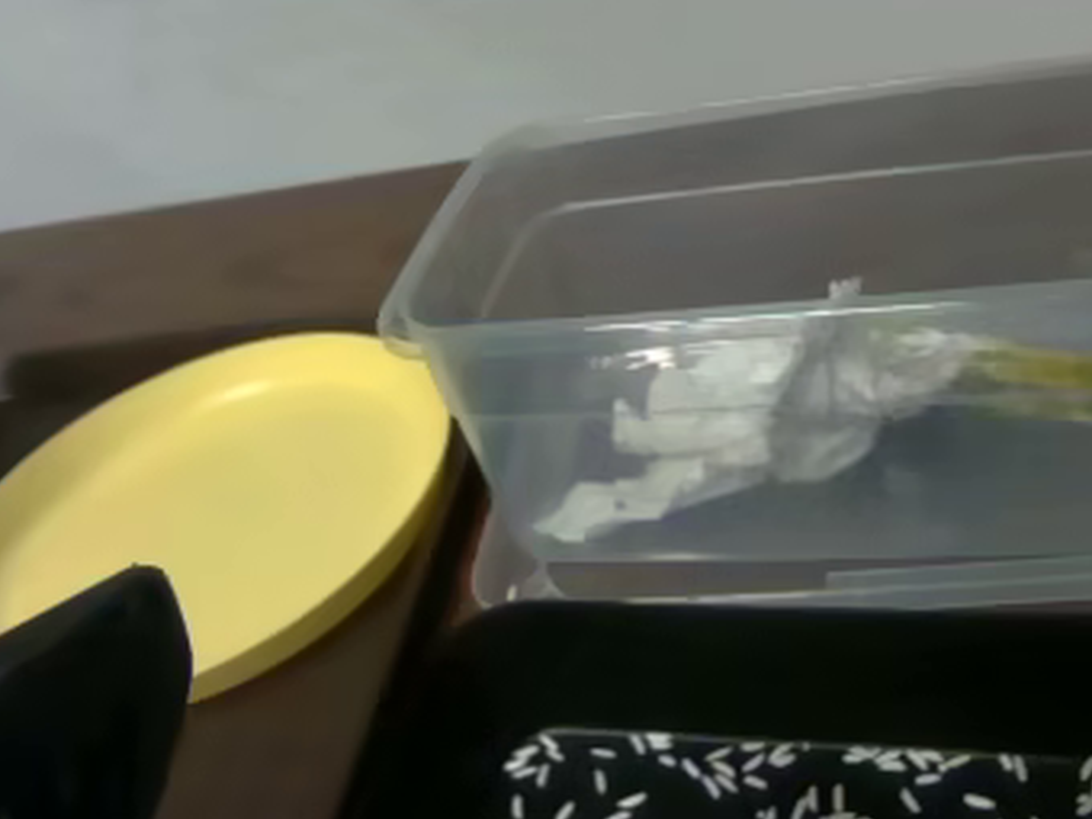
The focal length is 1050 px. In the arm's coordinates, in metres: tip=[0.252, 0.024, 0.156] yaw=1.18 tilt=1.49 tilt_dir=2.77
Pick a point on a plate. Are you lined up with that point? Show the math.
Plate: pixel (242, 476)
Going straight down, the gripper lands: below the image
Gap right in the image: about -0.209 m
Gap up in the image: about 0.245 m
Image right, in the arm's axes = (cos(yaw), sin(yaw)) = (cos(1.18), sin(1.18)) = (0.381, 0.925)
Image up, in the arm's axes = (-sin(yaw), cos(yaw)) = (-0.925, 0.381)
Move = gap right * image right + gap up * image up = -0.209 * (0.381, 0.925) + 0.245 * (-0.925, 0.381) = (-0.306, -0.100) m
New position = tip + move = (0.252, 0.024) + (-0.306, -0.100) = (-0.054, -0.076) m
Length of the move = sqrt((-0.306)^2 + (-0.100)^2) = 0.322 m
Lined up (within 0.02 m)? 0.322 >= 0.02, so no
